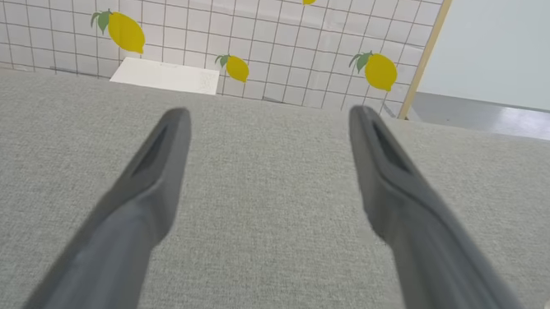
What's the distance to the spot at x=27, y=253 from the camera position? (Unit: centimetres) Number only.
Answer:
22.7
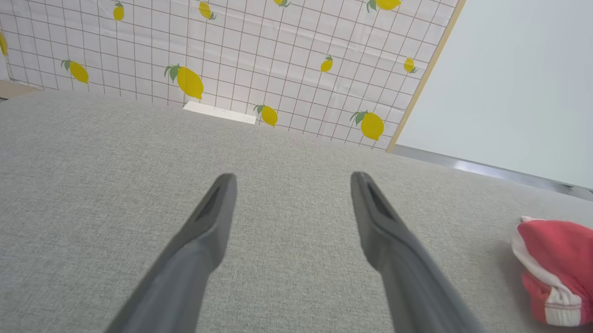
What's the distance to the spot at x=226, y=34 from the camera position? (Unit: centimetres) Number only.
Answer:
77.3
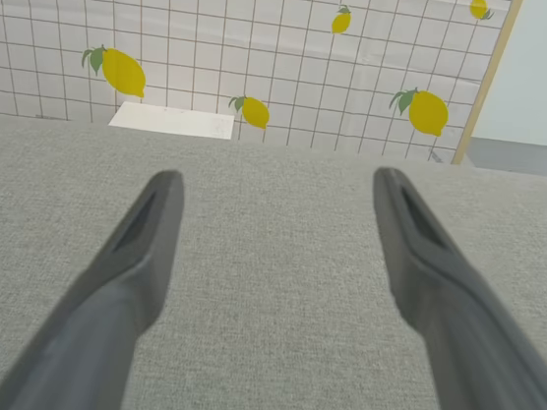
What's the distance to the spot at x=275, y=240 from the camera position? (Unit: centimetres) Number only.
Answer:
30.2
